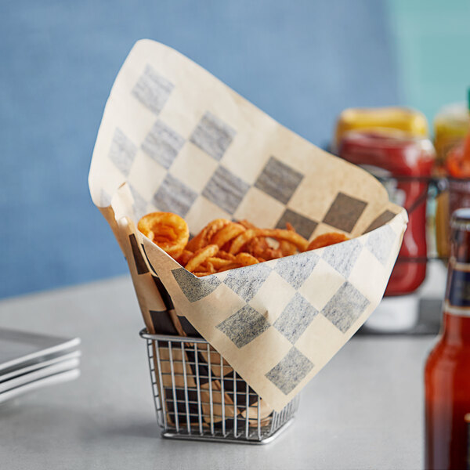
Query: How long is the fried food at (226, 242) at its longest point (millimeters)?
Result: I'd put the fried food at (226, 242) at 135mm.
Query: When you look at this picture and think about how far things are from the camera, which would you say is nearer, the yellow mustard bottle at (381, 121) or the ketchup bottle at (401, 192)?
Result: I'd say the ketchup bottle.
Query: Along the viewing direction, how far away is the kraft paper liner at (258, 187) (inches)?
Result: It's roughly 28.0in from the lens.
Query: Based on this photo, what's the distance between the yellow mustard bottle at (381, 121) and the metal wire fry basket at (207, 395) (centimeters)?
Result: Just about 47.6cm.
